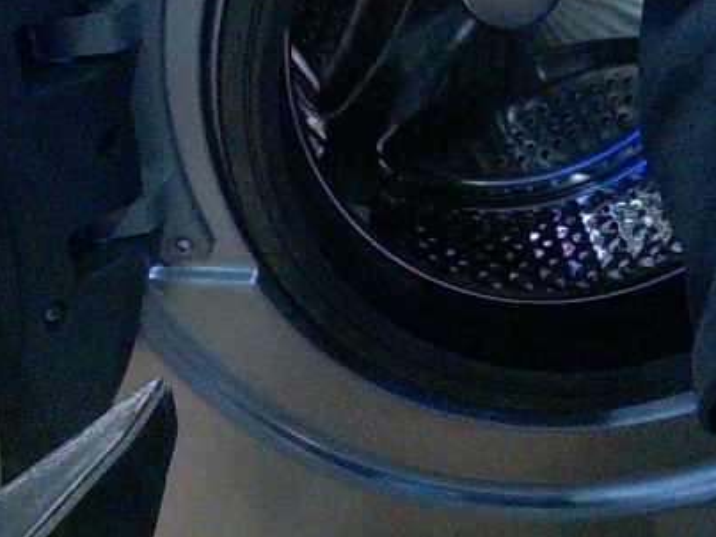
Question: How far away does the spot at (77, 317) sit from the point where this was shot? (in centimeters) Answer in a sentence.
Answer: The camera is separated from the spot at (77, 317) by 30.0 cm.

Question: From this vantage point, how far off is the spot at (482, 466)? (in centimeters) Answer in a sentence.
Answer: The spot at (482, 466) lies at roughly 44.2 cm from the camera.

Question: Would you say the spot at (581, 392) or the spot at (36, 207) is farther from the camera? Answer in a sentence.
Answer: Between the spot at (36, 207) and the spot at (581, 392), the one that lies farther from the camera is the spot at (581, 392).

Question: How far does the spot at (260, 203) lie from the point of view of this shot? (in centimeters) Answer in a sentence.
Answer: In camera coordinates, the spot at (260, 203) has a depth of 35.4 cm.

